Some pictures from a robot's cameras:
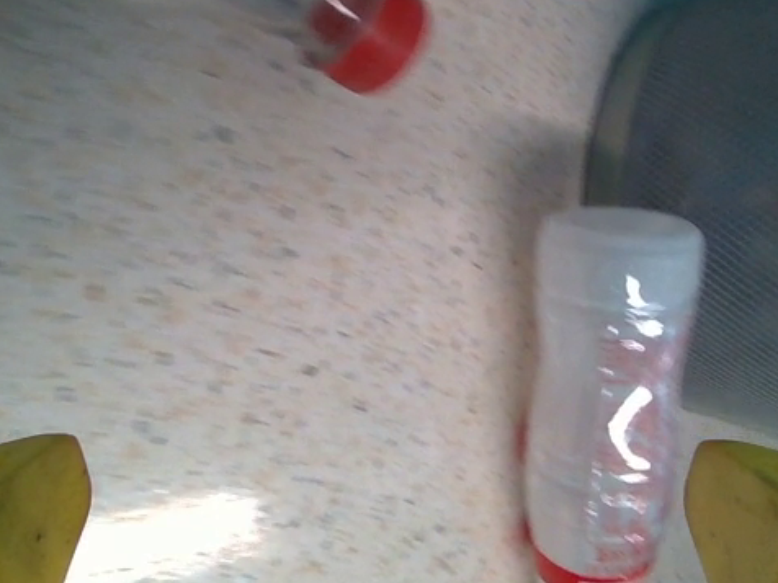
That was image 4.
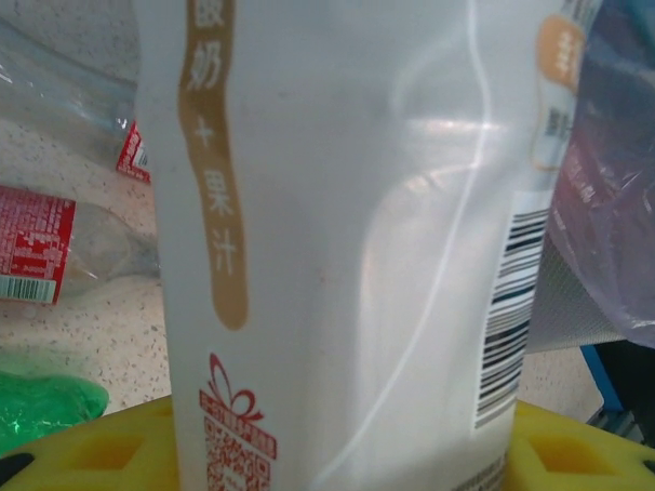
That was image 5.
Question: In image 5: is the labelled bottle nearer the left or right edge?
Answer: Left

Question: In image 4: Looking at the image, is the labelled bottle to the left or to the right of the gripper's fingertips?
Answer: Right

